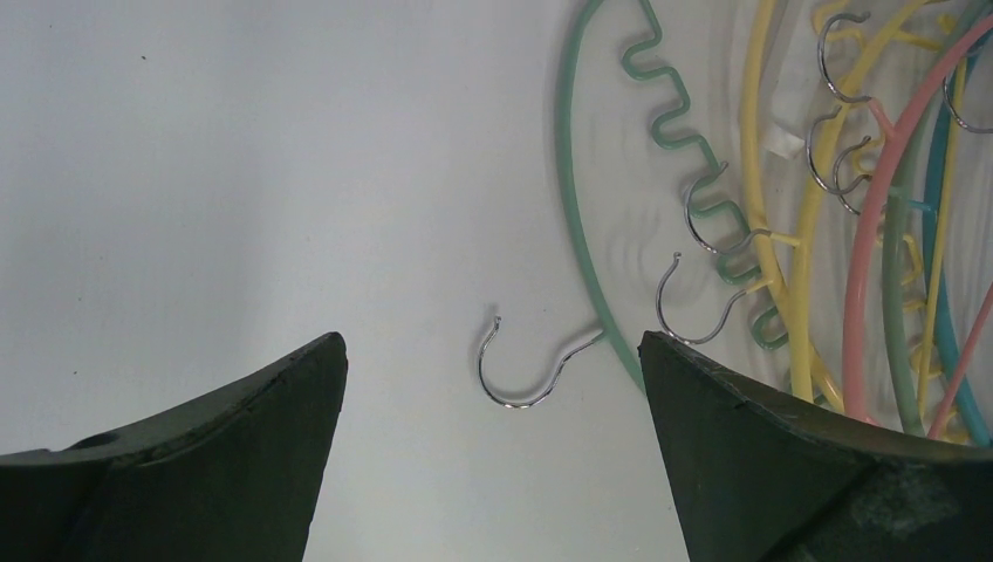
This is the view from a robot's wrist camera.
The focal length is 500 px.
[request] Pick the item nearer the photo's right edge: the thin pink bar at column 853, row 340 or the metal hook at column 535, row 401?
[reply] the thin pink bar
[request] If the thin pink bar at column 853, row 340 were pushed sideways until it fit snugly against the metal hook at column 535, row 401, which way would it travel in the photo, right or left?
[reply] left
